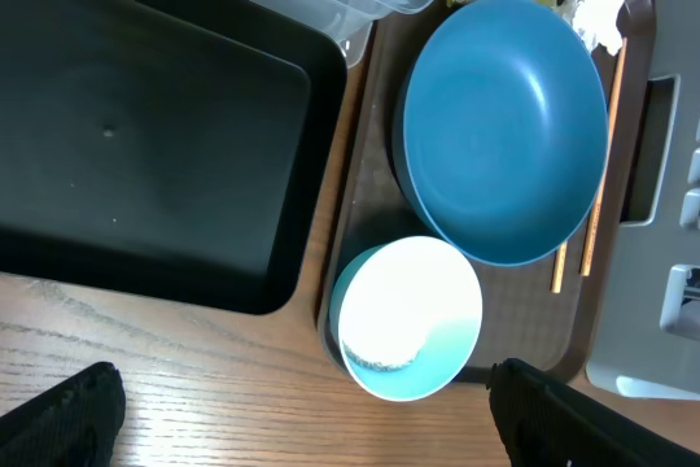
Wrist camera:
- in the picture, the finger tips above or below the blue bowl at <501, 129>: below
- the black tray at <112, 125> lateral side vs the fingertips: left
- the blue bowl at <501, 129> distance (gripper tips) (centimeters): 34.4
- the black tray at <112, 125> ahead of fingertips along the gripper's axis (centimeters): 19.7
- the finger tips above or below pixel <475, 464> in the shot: above
